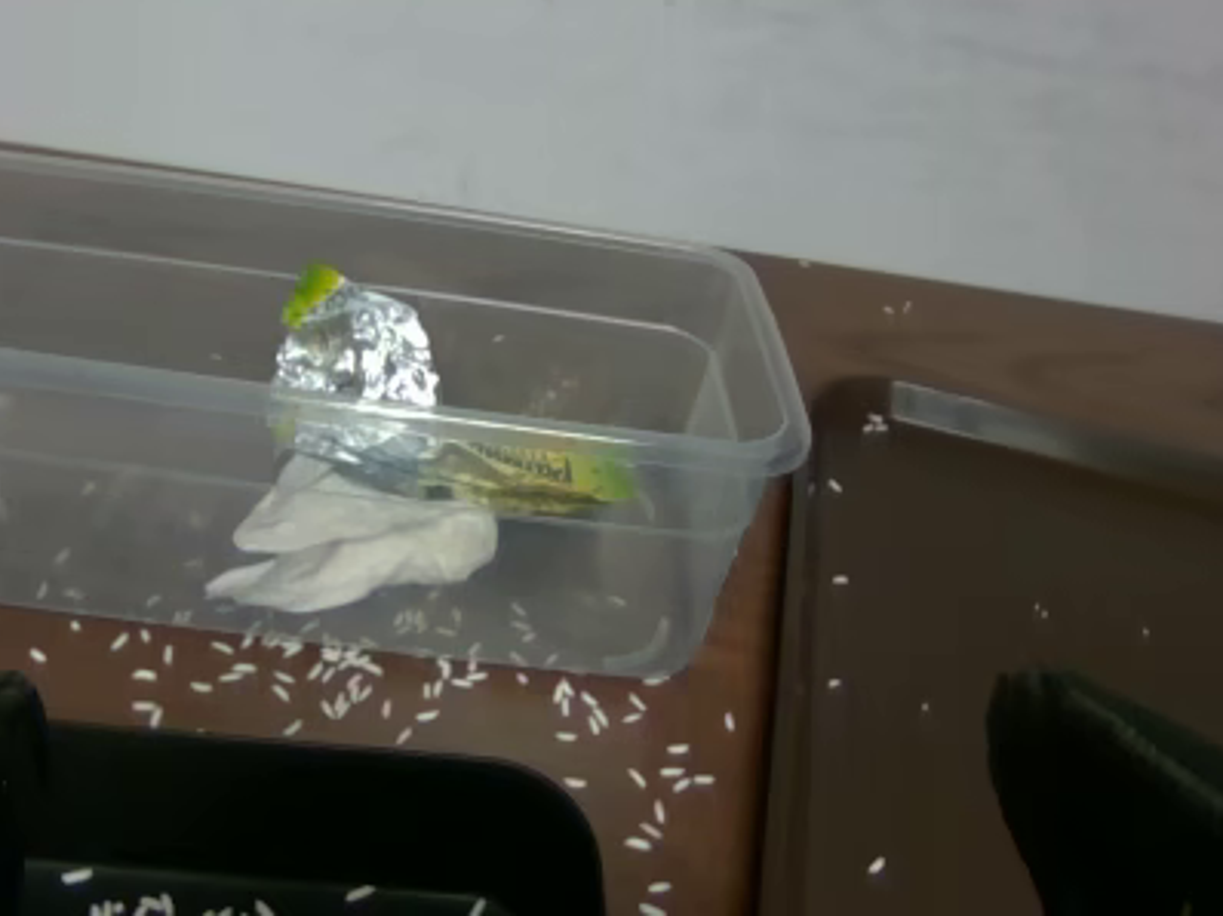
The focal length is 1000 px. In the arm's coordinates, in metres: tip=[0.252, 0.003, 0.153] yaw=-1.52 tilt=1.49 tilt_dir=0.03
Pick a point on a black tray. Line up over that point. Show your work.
Black tray: pixel (336, 809)
Where the gripper would land: below the image
Gap right in the image ≈ -0.023 m
Gap up in the image ≈ 0.081 m
Image right, in the arm's axes = (cos(yaw), sin(yaw)) = (cos(-1.52), sin(-1.52)) = (0.051, -0.999)
Image up, in the arm's axes = (-sin(yaw), cos(yaw)) = (0.999, 0.051)
Move = gap right × image right + gap up × image up = -0.023 × (0.051, -0.999) + 0.081 × (0.999, 0.051) = (0.080, 0.027) m
Target = tip + move = (0.252, 0.003) + (0.080, 0.027) = (0.332, 0.030) m
Length of the move = √(0.080² + 0.027²) = 0.084 m
Already lined up (within 0.02 m)? 0.084 ≥ 0.02, so no
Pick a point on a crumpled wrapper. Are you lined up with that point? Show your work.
Crumpled wrapper: pixel (357, 364)
Where the gripper would land: below the image
Gap right in the image ≈ -0.043 m
Gap up in the image ≈ 0.253 m
Image right, in the arm's axes = (cos(yaw), sin(yaw)) = (cos(-1.52), sin(-1.52)) = (0.051, -0.999)
Image up, in the arm's axes = (-sin(yaw), cos(yaw)) = (0.999, 0.051)
Move = gap right × image right + gap up × image up = -0.043 × (0.051, -0.999) + 0.253 × (0.999, 0.051) = (0.251, 0.056) m
Target = tip + move = (0.252, 0.003) + (0.251, 0.056) = (0.503, 0.059) m
Length of the move = √(0.251² + 0.056²) = 0.257 m
Lined up (within 0.02 m)? 0.257 ≥ 0.02, so no
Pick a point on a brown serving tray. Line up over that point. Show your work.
Brown serving tray: pixel (1070, 582)
Where the gripper would land: below the image
Gap right in the image ≈ 0.239 m
Gap up in the image ≈ 0.221 m
Image right, in the arm's axes = (cos(yaw), sin(yaw)) = (cos(-1.52), sin(-1.52)) = (0.051, -0.999)
Image up, in the arm's axes = (-sin(yaw), cos(yaw)) = (0.999, 0.051)
Move = gap right × image right + gap up × image up = 0.239 × (0.051, -0.999) + 0.221 × (0.999, 0.051) = (0.233, -0.227) m
Target = tip + move = (0.252, 0.003) + (0.233, -0.227) = (0.485, -0.224) m
Length of the move = √(0.233² + (-0.227)²) = 0.325 m
Already lined up (within 0.02 m)? 0.325 ≥ 0.02, so no
